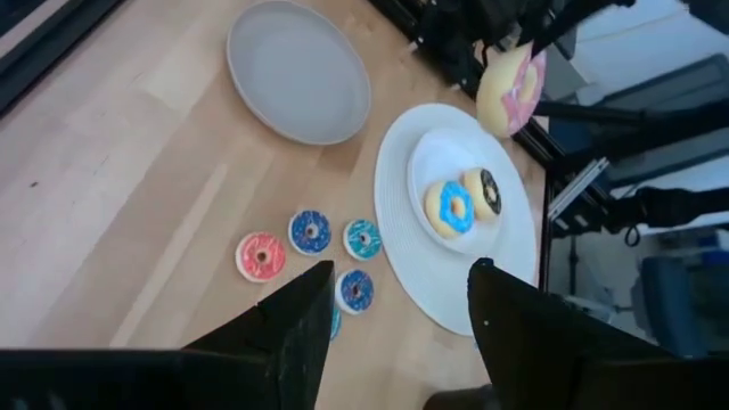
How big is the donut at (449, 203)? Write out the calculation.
Real size ≈ 7.9 cm
Edge pixels: (449, 181), (449, 237)
Apparent size = 237 - 181 = 56 px
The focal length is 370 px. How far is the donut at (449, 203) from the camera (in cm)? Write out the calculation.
Distance = focal length · real size / apparent size = 370 · 7.9 / 56 = 52.2 cm
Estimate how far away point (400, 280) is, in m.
0.469
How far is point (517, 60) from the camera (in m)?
0.280
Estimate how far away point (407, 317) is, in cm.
46.4
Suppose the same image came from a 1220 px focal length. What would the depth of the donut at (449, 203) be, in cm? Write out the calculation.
Distance = focal length · real size / apparent size = 1220 · 7.9 / 56 = 172.1 cm
